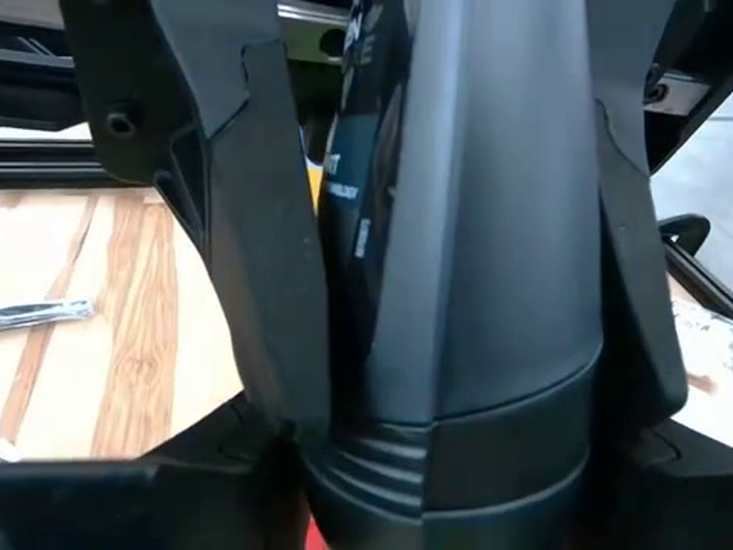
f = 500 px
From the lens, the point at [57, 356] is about 14.0 in away.
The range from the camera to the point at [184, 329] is 15.4 in.
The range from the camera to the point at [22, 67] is 4.2 in.
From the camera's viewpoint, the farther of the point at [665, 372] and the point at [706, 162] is the point at [706, 162].
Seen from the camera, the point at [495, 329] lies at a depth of 2.2 in.
